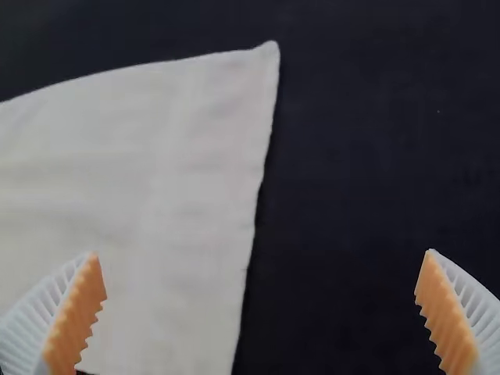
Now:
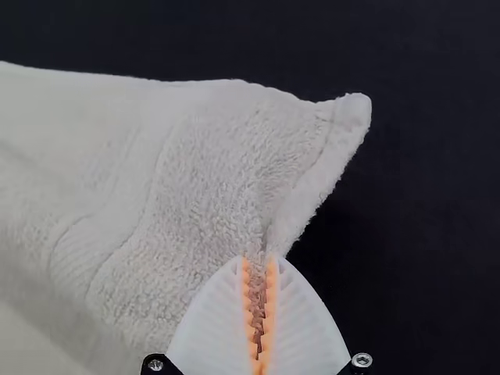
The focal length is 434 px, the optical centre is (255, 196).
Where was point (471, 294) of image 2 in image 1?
[351, 150]
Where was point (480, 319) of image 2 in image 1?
[362, 161]
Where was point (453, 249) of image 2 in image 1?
[331, 132]
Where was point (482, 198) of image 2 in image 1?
[343, 101]
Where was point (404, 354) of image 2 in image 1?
[319, 193]
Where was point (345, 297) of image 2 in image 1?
[273, 175]
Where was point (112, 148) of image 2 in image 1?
[117, 148]
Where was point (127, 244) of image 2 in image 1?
[140, 191]
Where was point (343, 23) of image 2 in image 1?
[238, 41]
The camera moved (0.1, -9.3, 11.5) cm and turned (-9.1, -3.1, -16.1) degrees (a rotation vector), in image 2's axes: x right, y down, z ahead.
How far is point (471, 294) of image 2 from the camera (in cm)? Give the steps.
Same point in image 1: (351, 150)
Lens distortion: too large to triangulate
Depth ≈ 15.2 cm
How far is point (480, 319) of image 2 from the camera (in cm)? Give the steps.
Same point in image 1: (362, 161)
Lens distortion: too large to triangulate
Depth ≈ 14.7 cm
